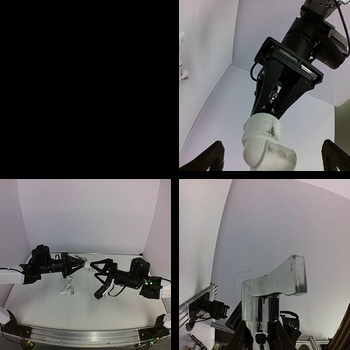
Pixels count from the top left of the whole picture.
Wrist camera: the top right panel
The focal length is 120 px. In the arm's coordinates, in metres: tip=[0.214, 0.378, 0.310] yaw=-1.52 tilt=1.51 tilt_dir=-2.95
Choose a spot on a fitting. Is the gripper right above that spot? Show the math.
Fitting: pixel (267, 142)
Where the gripper would land: (272, 146)
Error right in the picture ~ 0.004 m
Error up in the picture ~ 0.003 m
Picture right, in the arm's axes = (cos(yaw), sin(yaw)) = (cos(-1.52), sin(-1.52)) = (0.051, -0.999)
Picture up, in the arm's axes = (-sin(yaw), cos(yaw)) = (0.999, 0.051)
Move = error right * picture right + error up * picture up = 0.004 * (0.051, -0.999) + 0.003 * (0.999, 0.051) = (0.003, -0.004) m
Goal = tip + move = (0.214, 0.378) + (0.003, -0.004) = (0.217, 0.374) m
Distance to move = sqrt(0.003**2 + (-0.004)**2) = 0.005 m
Lined up (within 0.02 m)? 0.005 < 0.02, so yes
